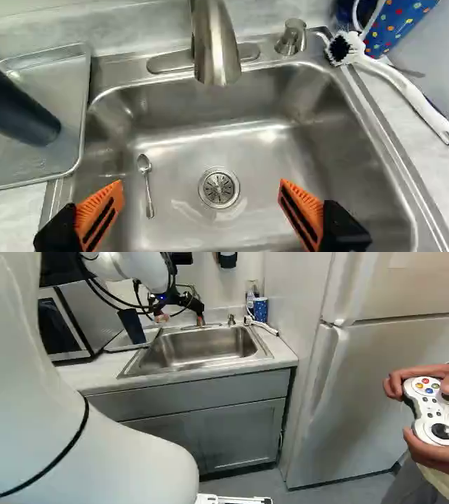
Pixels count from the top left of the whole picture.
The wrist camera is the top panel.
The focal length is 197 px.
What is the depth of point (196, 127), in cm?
57.8
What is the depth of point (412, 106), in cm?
37.3
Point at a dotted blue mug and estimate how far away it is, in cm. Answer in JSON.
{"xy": [401, 16], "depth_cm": 33.4}
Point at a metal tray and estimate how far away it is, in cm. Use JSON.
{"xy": [63, 73], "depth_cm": 45.5}
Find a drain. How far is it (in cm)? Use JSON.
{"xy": [220, 189], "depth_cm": 54.0}
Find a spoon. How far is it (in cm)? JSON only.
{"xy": [146, 185], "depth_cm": 54.6}
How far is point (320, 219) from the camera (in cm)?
12.4
